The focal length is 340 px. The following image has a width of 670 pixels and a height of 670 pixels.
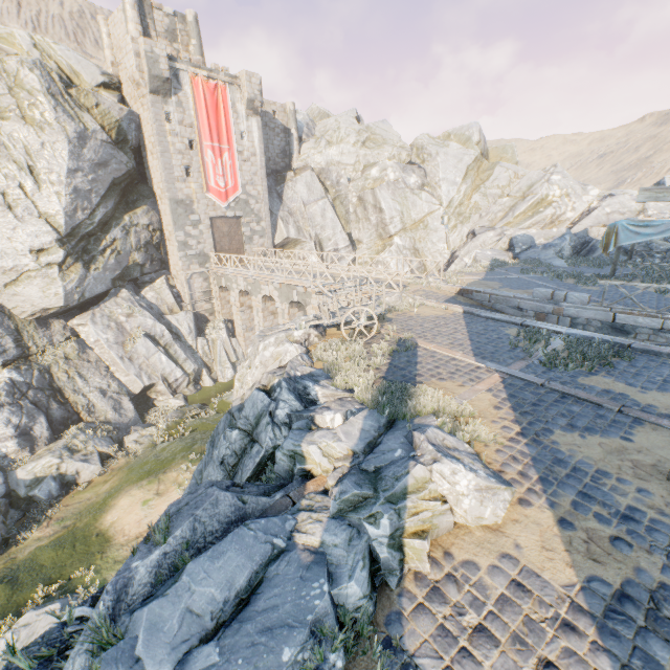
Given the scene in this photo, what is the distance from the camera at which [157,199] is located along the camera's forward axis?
25656mm

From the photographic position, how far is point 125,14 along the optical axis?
80.7 ft

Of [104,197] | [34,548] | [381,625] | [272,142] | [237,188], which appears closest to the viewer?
[381,625]

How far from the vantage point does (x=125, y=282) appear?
24.2m

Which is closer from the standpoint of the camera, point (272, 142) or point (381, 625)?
point (381, 625)

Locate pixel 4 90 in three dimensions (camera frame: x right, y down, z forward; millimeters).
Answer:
(-18440, -13647, 18703)

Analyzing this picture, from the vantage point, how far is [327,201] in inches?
1361

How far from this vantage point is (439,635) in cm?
329

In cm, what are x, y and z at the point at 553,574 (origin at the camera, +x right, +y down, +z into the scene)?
(248, 271, 380)

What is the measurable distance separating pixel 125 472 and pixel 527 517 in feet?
60.2

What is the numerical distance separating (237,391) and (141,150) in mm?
24496

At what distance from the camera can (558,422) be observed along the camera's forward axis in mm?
6469

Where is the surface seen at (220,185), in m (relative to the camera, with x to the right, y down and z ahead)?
(-9.21, -11.98, 26.91)

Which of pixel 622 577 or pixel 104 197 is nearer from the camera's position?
pixel 622 577

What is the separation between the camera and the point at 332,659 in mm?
2979

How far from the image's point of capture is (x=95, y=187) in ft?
70.2

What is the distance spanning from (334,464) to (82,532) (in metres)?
14.7

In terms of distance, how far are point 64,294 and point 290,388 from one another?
2037 centimetres

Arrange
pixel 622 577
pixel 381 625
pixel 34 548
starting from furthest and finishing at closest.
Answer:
pixel 34 548 > pixel 622 577 > pixel 381 625

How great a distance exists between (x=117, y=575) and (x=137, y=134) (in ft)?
94.1

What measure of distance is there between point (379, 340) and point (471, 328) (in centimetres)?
348

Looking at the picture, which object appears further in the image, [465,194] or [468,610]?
[465,194]

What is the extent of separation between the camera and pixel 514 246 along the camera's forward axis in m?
27.8
